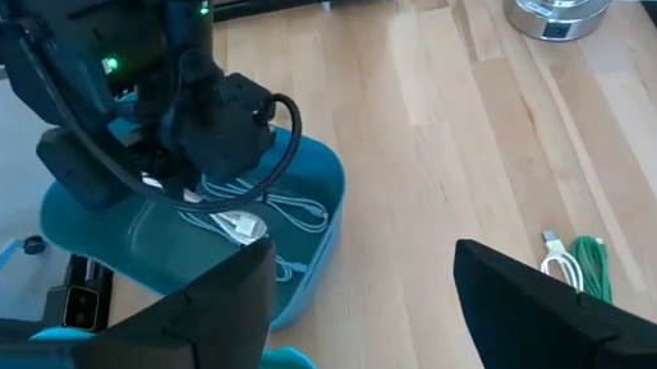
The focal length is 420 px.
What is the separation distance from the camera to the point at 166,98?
0.28 meters

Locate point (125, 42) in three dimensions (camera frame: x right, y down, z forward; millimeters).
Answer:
(-109, -76, 223)

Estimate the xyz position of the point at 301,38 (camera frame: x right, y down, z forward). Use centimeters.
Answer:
(-4.0, -21.0, 60.0)

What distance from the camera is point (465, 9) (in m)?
0.58

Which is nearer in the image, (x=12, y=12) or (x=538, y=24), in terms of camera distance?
(x=12, y=12)

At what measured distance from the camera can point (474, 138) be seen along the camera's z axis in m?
0.49

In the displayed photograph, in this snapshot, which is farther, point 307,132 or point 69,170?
point 307,132

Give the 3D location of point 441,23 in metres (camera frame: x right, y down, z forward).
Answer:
(0.157, -0.224, 0.575)

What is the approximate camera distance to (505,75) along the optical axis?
1.718 ft

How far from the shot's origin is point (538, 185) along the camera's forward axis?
0.46 meters

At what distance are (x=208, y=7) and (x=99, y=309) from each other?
0.36 m

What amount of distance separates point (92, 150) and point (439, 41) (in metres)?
0.46

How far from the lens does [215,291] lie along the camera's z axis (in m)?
0.07

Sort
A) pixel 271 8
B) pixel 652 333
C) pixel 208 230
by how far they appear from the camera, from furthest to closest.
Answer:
pixel 271 8 > pixel 208 230 > pixel 652 333

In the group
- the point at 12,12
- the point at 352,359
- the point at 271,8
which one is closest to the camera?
the point at 12,12

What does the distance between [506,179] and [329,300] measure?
0.785ft

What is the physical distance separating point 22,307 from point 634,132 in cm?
174.4

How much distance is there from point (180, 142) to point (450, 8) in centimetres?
45.9

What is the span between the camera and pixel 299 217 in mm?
478

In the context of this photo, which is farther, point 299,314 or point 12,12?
point 299,314

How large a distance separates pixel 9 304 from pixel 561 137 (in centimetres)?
172.1

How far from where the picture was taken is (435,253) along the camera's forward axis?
44.2 cm

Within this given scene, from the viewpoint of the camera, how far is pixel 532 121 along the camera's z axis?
491mm
